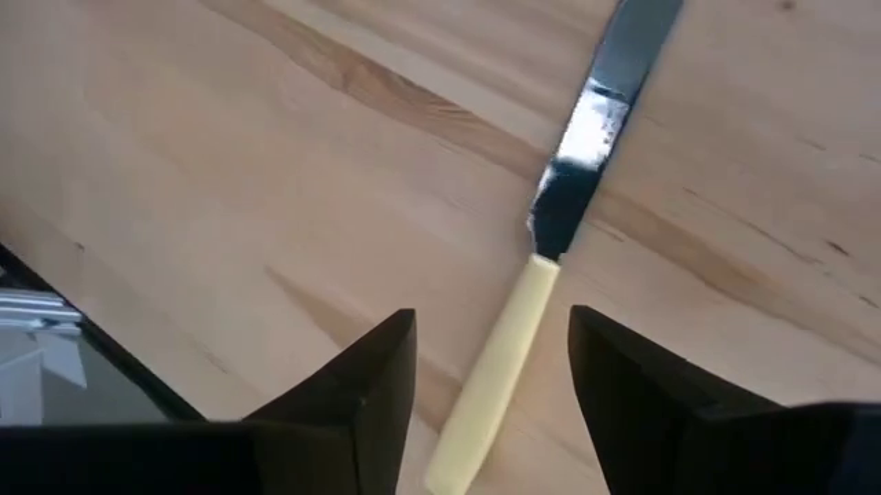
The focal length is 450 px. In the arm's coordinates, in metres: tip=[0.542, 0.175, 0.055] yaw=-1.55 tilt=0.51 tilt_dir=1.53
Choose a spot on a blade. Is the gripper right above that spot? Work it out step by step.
Blade: at (552, 231)
Spot straight below the gripper: (547, 268)
Offset right in the image: about 0.000 m
Offset up in the image: about 0.013 m
Image right, in the arm's axes = (cos(yaw), sin(yaw)) = (cos(-1.55), sin(-1.55)) = (0.021, -1.000)
Image up, in the arm's axes = (-sin(yaw), cos(yaw)) = (1.000, 0.021)
Move = offset right * image right + offset up * image up = 0.000 * (0.021, -1.000) + 0.013 * (1.000, 0.021) = (0.013, 0.000) m
Target = tip + move = (0.542, 0.175) + (0.013, 0.000) = (0.555, 0.175) m
Distance to move = sqrt(0.013^2 + 0.000^2) = 0.013 m
Lined up (within 0.02 m)? 0.013 < 0.02, so yes
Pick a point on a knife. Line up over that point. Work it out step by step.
Knife: at (503, 359)
Spot straight below the gripper: (547, 268)
Offset right in the image: about -0.013 m
Offset up in the image: about -0.036 m
Image right, in the arm's axes = (cos(yaw), sin(yaw)) = (cos(-1.55), sin(-1.55)) = (0.021, -1.000)
Image up, in the arm's axes = (-sin(yaw), cos(yaw)) = (1.000, 0.021)
Move = offset right * image right + offset up * image up = -0.013 * (0.021, -1.000) + (-0.036) * (1.000, 0.021) = (-0.036, 0.012) m
Target = tip + move = (0.542, 0.175) + (-0.036, 0.012) = (0.506, 0.187) m
Distance to move = sqrt((-0.036)^2 + 0.012^2) = 0.038 m
Lined up already (within 0.02 m)? 0.038 >= 0.02, so no
